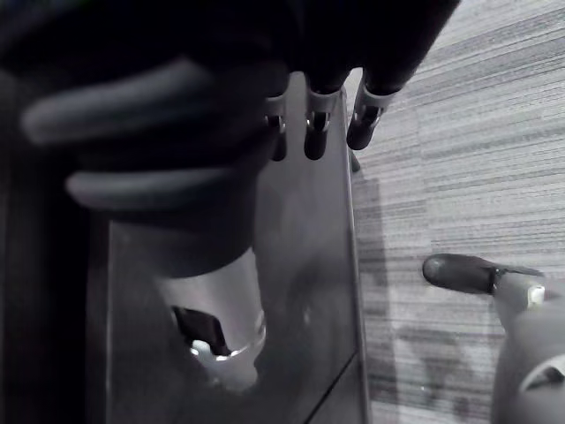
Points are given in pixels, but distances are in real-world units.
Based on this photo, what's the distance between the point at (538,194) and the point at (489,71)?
Around 25.8 cm, point to point.
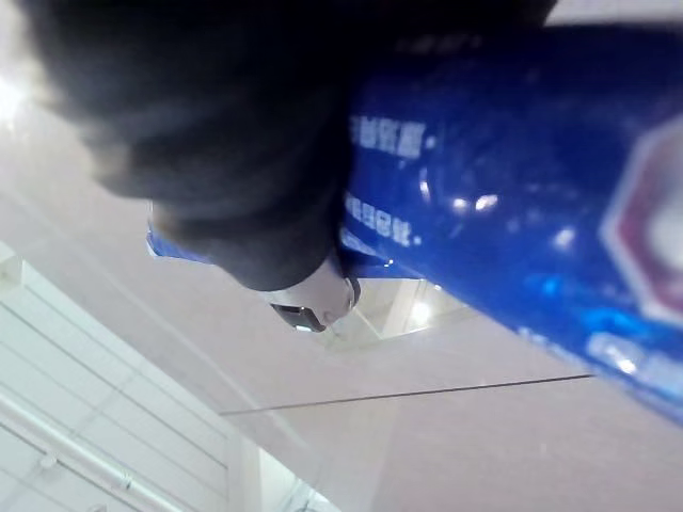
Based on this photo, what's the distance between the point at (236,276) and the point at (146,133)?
Around 4.1 cm, point to point.
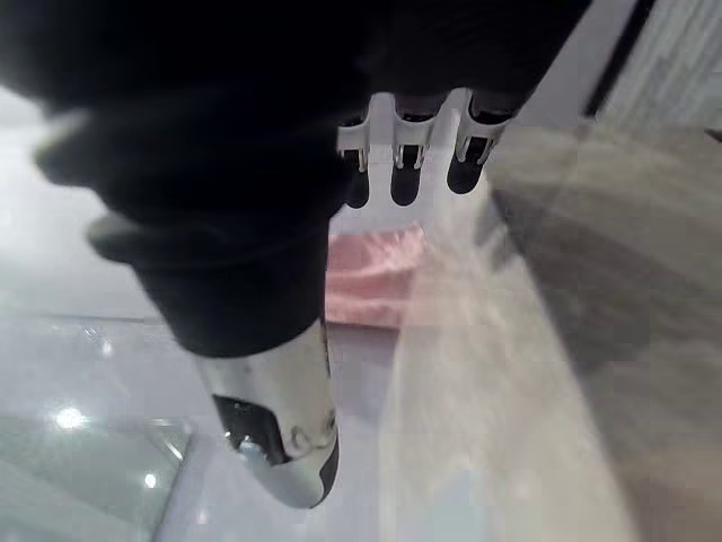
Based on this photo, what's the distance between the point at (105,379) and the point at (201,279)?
Around 77.0 cm, point to point.
